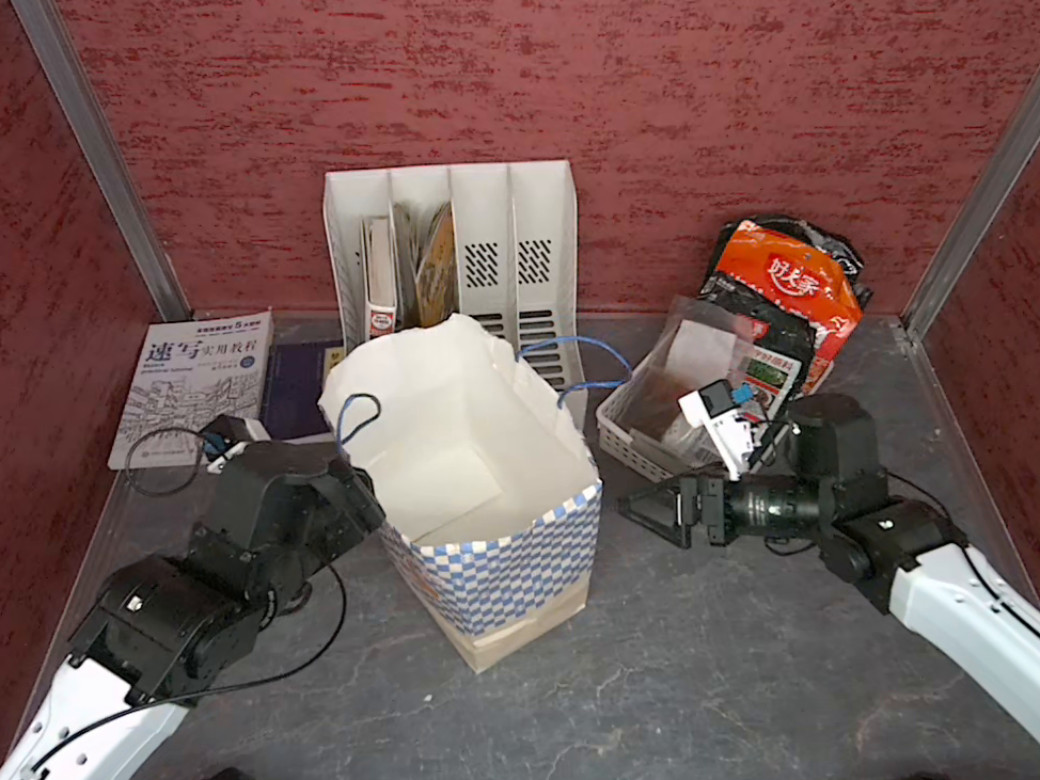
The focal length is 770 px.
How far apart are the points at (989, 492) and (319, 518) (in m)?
0.954
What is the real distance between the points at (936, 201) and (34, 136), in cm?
118.5
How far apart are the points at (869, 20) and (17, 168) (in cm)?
99.5
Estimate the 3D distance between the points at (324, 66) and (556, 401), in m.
0.522
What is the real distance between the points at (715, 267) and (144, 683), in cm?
86.1
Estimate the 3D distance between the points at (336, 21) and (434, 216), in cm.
25.6
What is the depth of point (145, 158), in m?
1.052
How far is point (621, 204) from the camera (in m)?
1.105
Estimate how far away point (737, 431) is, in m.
0.713
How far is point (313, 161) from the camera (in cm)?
105.3
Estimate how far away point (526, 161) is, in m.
1.052
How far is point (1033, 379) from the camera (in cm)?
100.5
